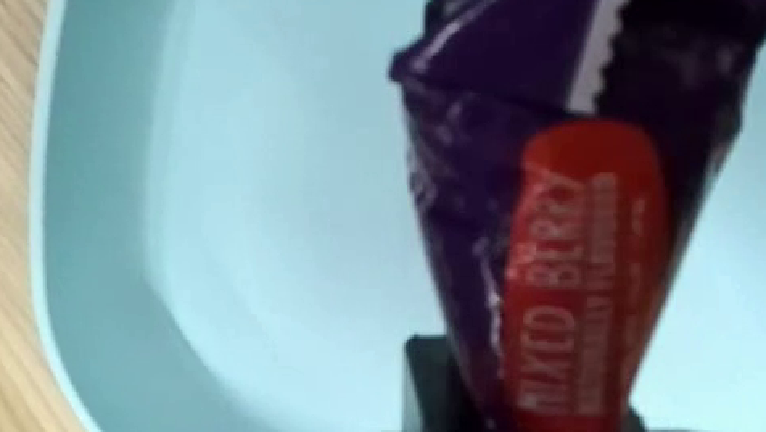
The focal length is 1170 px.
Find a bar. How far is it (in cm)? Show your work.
Pixel: (617, 74)
Edge pixels: (406, 131), (689, 239)
Size in the image = √((689 − 406)² + (239 − 131)²) = 303 px
Real size ≈ 3.2 cm
Depth = focal length × real size ÷ size in the image = 1170 × 3.2 ÷ 303 = 12.4 cm
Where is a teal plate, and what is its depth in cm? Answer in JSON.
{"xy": [279, 141], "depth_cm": 26.0}
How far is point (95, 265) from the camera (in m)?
0.27
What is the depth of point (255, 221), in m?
0.27
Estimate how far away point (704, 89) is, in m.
0.12
